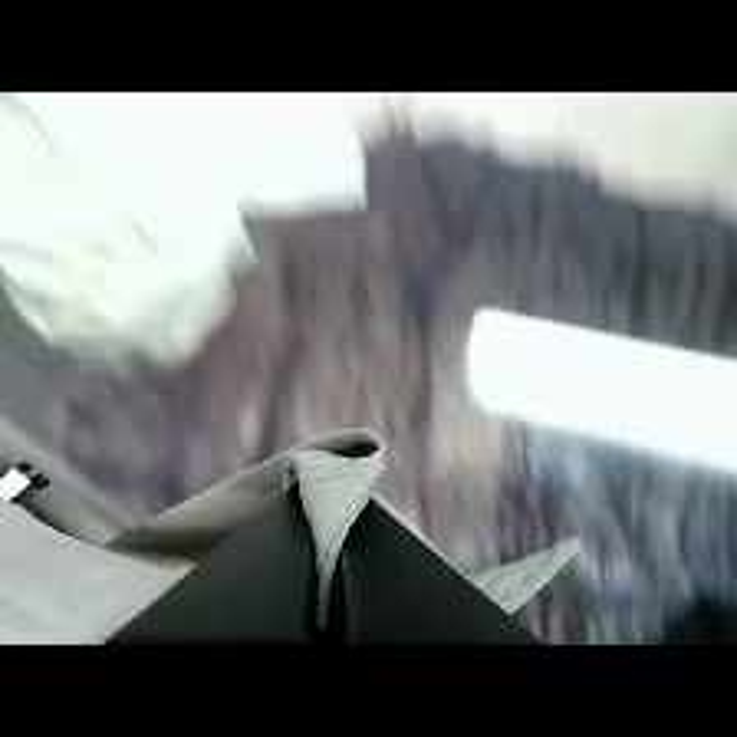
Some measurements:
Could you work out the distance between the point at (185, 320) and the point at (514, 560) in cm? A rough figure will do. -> 33 centimeters
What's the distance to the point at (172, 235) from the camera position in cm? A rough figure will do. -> 66 centimeters
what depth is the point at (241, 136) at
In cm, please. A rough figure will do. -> 70 centimeters
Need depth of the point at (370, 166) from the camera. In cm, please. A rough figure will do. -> 68 centimeters
